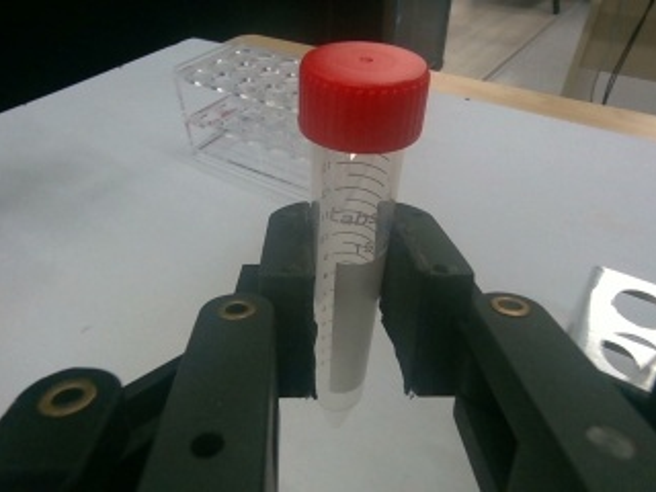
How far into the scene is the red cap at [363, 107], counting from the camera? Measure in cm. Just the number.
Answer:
6.5
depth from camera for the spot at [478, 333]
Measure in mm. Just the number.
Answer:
72
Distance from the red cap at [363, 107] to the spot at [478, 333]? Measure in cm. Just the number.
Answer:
4.0
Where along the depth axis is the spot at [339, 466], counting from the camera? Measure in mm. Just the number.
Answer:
191
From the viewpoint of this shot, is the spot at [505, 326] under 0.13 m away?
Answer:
Yes.
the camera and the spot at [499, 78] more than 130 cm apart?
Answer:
Yes.
